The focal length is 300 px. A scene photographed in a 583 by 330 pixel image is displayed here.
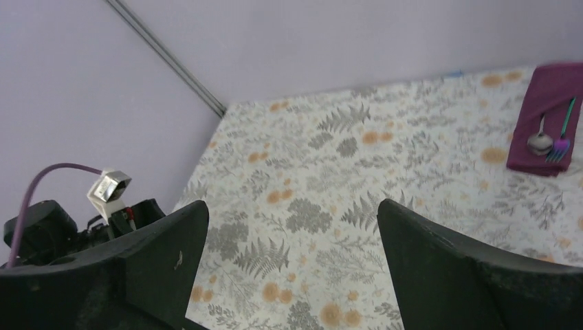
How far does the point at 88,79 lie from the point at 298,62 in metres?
0.572

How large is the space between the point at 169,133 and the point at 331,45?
23.69 inches

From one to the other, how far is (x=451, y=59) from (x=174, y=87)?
840 millimetres

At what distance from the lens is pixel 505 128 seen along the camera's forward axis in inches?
22.94

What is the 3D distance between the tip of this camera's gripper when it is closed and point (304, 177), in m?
0.619

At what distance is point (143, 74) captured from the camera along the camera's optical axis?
92.0cm

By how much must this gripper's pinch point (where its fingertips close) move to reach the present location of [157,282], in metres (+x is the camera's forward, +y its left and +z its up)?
(-0.056, 0.043, -0.018)

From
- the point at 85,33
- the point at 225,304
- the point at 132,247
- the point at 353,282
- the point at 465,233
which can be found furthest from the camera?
the point at 85,33

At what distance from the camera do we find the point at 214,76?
40.06 inches

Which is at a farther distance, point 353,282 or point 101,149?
point 101,149

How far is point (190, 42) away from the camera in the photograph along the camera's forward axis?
90.2 centimetres

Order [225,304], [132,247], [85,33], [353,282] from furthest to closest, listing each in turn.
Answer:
[85,33] → [225,304] → [353,282] → [132,247]

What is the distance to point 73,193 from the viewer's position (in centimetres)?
76.8

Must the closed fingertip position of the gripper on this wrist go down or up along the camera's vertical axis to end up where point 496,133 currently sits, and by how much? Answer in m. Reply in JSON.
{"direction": "up", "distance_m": 0.089}

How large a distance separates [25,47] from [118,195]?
52.6 centimetres

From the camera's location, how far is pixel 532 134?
0.541 m

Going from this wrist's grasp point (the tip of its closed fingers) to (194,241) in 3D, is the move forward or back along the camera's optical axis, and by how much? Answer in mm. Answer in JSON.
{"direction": "back", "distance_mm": 20}

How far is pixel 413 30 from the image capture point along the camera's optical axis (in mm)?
658

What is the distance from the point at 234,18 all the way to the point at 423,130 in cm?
55.4

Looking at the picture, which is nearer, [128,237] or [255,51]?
[128,237]

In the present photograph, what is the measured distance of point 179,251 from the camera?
0.111 meters

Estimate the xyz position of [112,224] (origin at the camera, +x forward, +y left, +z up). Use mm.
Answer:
(426, 263, -81)

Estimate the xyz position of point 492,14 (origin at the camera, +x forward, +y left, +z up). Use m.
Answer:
(0.578, -0.390, 0.302)

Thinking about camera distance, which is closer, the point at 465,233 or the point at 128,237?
the point at 128,237

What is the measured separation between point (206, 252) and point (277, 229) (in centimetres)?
21.9

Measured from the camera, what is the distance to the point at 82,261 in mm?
73

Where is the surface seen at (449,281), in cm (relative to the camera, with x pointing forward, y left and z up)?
(8.0, -4.2, -3.1)
